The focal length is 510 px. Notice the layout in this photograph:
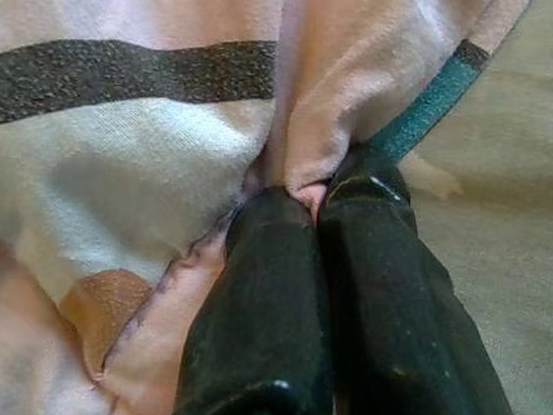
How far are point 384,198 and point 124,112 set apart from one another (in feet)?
0.141

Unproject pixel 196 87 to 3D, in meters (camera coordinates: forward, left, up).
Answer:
(0.083, 0.013, 0.020)

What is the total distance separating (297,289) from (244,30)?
0.148ft

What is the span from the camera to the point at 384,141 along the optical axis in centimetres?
9.6

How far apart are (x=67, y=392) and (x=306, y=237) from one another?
0.176ft

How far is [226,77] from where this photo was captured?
83 mm

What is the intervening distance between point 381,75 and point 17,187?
62 mm

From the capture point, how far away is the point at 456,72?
0.095m

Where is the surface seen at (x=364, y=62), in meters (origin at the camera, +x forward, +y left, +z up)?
(0.085, -0.015, 0.025)

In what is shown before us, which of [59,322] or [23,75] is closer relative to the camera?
[23,75]

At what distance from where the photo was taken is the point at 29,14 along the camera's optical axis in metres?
0.074

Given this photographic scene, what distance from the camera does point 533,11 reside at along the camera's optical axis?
0.320ft

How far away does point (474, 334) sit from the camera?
63 millimetres

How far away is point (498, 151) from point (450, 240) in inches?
0.76

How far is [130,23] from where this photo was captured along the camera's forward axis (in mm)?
80

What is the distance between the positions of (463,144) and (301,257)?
0.047 m

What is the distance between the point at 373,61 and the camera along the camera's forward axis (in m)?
0.085

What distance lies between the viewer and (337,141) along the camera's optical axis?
88 mm

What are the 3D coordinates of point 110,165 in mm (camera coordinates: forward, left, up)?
(78, 25, 6)

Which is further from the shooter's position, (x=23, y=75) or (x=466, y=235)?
(x=466, y=235)
